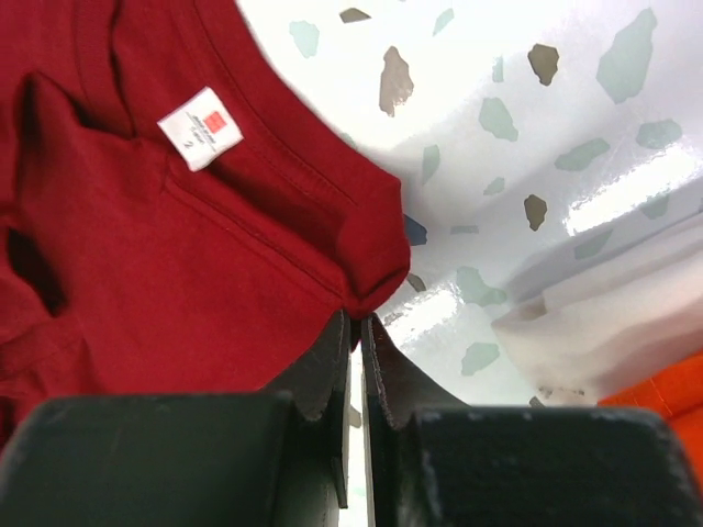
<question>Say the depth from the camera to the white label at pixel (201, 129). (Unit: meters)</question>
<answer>About 0.173m</answer>
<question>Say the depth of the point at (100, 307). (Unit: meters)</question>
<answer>About 0.218m</answer>
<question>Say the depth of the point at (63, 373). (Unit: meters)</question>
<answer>About 0.244m</answer>
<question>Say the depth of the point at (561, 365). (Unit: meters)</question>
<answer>About 0.139m</answer>
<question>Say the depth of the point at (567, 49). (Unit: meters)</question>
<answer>About 0.134m</answer>
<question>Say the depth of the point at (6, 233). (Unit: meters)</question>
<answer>About 0.215m</answer>
